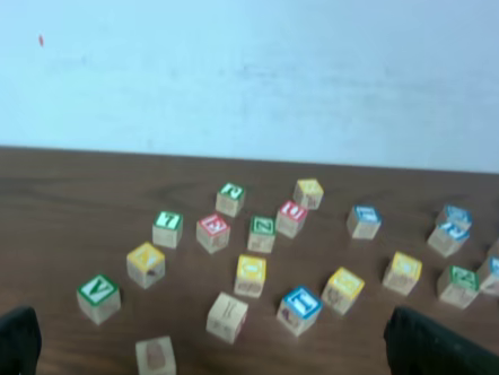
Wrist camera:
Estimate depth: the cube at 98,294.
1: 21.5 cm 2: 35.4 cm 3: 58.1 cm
2: 35.4 cm
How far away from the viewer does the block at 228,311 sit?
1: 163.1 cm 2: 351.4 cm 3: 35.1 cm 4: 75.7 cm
3: 35.1 cm
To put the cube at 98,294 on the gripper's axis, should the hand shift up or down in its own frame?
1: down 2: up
1: down
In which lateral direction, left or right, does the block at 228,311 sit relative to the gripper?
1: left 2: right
2: right
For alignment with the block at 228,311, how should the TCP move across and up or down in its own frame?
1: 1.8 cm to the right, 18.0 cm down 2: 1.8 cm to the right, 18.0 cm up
1: 1.8 cm to the right, 18.0 cm down
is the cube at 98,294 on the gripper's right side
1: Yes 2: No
2: No
